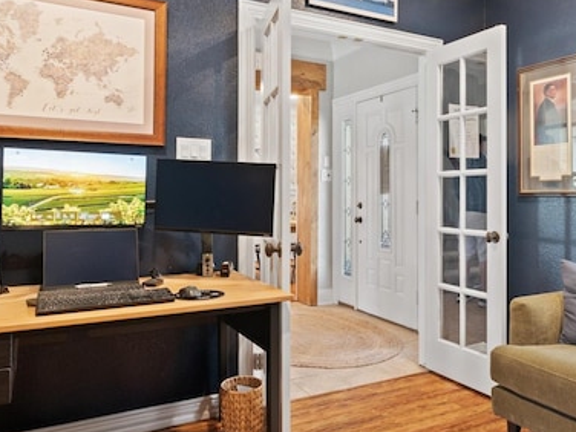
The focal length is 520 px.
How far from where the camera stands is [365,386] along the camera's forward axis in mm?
3113

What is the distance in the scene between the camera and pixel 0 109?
232 cm

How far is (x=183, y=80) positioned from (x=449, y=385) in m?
2.35

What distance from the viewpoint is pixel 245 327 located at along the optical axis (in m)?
2.26

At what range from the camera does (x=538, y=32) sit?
3139 mm

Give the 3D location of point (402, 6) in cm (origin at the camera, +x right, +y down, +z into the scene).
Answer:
(74, -135, 325)

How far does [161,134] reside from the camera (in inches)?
102

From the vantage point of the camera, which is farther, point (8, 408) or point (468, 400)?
point (468, 400)

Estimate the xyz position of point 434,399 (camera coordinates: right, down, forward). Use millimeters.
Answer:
(838, 1042, 2903)

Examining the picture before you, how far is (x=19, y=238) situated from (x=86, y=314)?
0.82 meters

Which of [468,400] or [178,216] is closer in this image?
[178,216]

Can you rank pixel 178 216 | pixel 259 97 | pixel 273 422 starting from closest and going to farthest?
pixel 273 422 → pixel 178 216 → pixel 259 97

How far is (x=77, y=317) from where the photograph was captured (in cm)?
176

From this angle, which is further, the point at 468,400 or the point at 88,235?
the point at 468,400

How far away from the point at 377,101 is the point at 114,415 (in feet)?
11.4

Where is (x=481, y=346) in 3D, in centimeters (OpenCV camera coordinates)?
(116, 78, 302)

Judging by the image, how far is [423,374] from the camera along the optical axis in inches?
130

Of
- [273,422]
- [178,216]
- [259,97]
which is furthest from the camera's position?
[259,97]

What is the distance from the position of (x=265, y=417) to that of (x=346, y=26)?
221cm

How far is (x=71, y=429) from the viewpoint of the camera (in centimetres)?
245

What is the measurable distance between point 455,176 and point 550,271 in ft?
2.70

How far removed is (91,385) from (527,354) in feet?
6.54

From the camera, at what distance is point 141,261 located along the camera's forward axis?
102 inches
